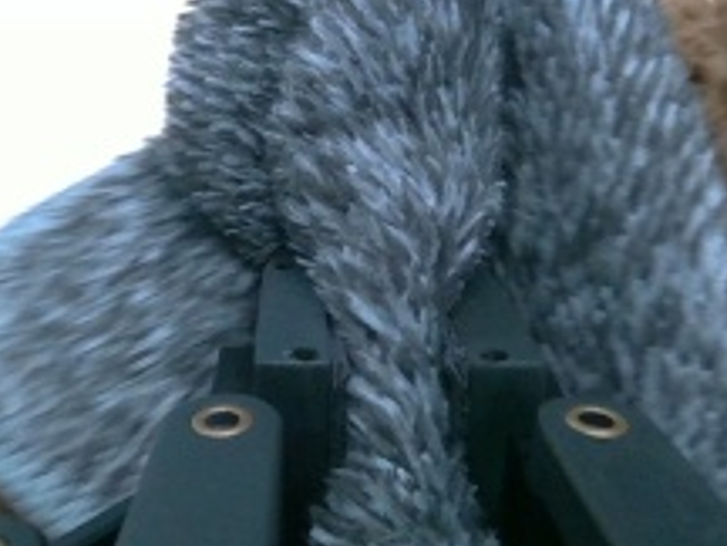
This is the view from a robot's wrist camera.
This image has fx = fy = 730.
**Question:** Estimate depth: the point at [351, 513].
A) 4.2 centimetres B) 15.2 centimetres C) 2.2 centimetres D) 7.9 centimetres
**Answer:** D

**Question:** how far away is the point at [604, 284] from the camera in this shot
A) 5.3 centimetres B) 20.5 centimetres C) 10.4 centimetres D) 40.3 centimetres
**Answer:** C

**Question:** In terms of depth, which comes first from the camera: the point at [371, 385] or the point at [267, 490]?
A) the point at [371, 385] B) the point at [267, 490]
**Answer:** B

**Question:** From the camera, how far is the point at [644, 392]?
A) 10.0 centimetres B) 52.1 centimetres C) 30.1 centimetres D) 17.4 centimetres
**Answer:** A

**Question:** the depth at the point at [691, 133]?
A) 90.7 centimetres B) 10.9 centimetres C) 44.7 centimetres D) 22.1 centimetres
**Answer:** B

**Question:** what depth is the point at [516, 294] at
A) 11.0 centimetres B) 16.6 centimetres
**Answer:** A

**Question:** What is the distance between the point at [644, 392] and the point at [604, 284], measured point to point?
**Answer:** 1.6 centimetres

